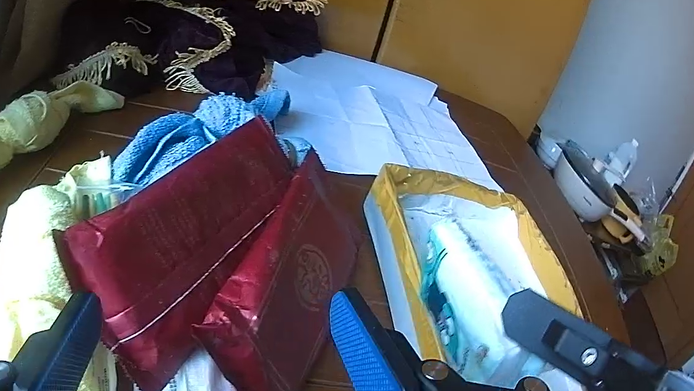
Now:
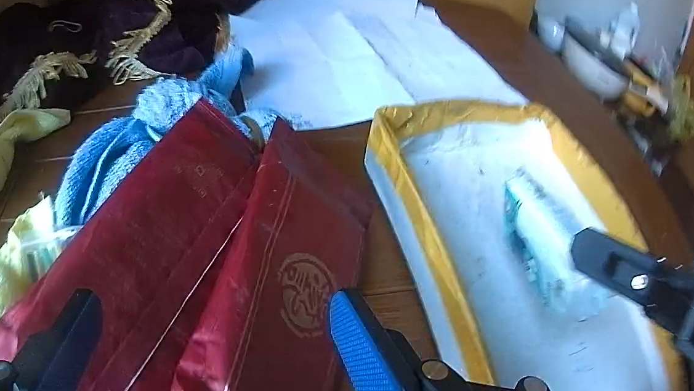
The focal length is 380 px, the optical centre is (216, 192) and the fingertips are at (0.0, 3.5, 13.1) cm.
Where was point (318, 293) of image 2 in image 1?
[319, 279]
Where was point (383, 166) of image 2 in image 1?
[380, 208]
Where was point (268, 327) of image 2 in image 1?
[284, 290]
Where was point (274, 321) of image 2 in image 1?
[289, 287]
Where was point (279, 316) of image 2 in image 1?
[293, 284]
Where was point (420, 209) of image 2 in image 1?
[407, 245]
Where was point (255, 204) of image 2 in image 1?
[289, 199]
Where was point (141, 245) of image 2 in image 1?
[206, 201]
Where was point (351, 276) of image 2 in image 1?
[342, 280]
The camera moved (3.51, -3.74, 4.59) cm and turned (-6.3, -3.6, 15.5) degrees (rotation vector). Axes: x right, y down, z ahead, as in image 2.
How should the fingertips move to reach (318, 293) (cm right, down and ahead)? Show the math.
Match in image 1: (319, 279)
Lens distortion: small
With the camera's turn undone = (319, 279) rotated by (6.3, 3.6, -15.5) degrees = (357, 204)
Parallax in y = 204 - 293 = -89 px
Pixels from centre = 204 - 192 = 12 px
Depth = (focal length · move down - pixels from centre · move ahead) / parallax = (380 · (-3.74) - 12 · 4.59) / (-89) = (-1421.2 - 55.08) / (-89) = -1476.28 / (-89) = 16.6 cm
Right of the camera ≈ 4.7 cm
Down from the camera ≈ 4.6 cm
From the fingertips = (right, down, depth) - fingertips = (4.7, 4.6, 16.6) - (0.0, 3.5, 13.1) = (4.7, 1.1, 3.5) cm
Would closing now pinch that exact spot? no
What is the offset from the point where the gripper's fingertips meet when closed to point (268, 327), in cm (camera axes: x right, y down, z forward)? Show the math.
Match in image 1: (284, 290)
Lens distortion: small
With the camera's turn undone = (284, 290) rotated by (6.3, 3.6, -15.5) degrees = (325, 223)
Parallax in y = 223 - 327 = -104 px
Pixels from centre = 223 - 192 = 31 px
Depth = (focal length · move down - pixels from centre · move ahead) / parallax = (380 · (-3.74) - 31 · 4.59) / (-104) = (-1421.2 - 142.29) / (-104) = -1563.49 / (-104) = 15.0 cm
Right of the camera ≈ 2.2 cm
Down from the camera ≈ 5.6 cm
From the fingertips = (right, down, depth) - fingertips = (2.2, 5.6, 15.0) - (0.0, 3.5, 13.1) = (2.2, 2.1, 1.9) cm
Would closing now pinch that exact spot? no
